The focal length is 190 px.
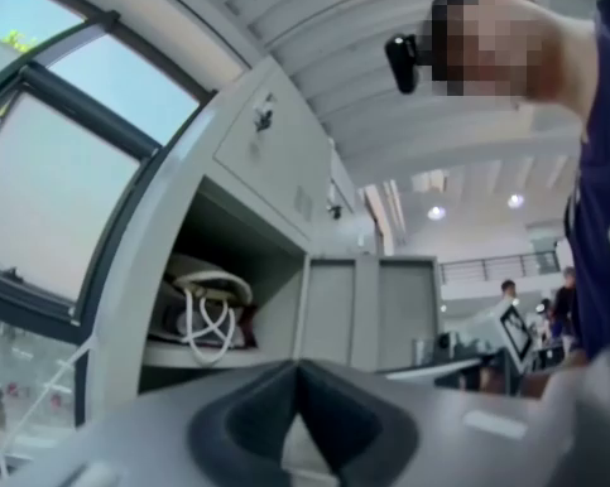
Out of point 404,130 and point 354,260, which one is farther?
point 404,130

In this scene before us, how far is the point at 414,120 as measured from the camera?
1424 millimetres

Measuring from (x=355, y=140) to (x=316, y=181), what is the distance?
1.558m

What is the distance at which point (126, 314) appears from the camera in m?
0.112

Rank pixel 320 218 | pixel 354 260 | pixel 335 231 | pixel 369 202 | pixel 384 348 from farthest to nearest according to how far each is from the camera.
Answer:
pixel 369 202, pixel 335 231, pixel 320 218, pixel 354 260, pixel 384 348

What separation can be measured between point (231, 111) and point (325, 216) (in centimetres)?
31.0

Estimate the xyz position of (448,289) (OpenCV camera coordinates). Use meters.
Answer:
(4.448, 1.310, 4.986)

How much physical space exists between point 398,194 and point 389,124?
3.834m

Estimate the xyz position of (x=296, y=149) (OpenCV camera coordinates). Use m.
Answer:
(-0.019, -0.214, 0.415)

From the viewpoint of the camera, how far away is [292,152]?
39.8cm

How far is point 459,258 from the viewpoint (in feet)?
15.516

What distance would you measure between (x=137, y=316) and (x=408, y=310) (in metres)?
0.372

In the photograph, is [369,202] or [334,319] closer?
[334,319]

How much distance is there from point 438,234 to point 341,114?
544.8cm

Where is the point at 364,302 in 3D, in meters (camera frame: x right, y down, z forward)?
(0.103, 0.100, 0.311)

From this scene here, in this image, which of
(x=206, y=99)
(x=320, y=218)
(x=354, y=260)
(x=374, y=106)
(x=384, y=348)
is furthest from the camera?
(x=374, y=106)

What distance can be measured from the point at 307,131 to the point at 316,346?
0.519 metres

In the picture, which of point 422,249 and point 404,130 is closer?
point 404,130

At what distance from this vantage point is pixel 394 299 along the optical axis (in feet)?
1.023

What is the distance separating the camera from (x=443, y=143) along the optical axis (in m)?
1.350

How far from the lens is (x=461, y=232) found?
4.863 meters

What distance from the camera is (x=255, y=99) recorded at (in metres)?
0.319

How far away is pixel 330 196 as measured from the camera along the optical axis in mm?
536
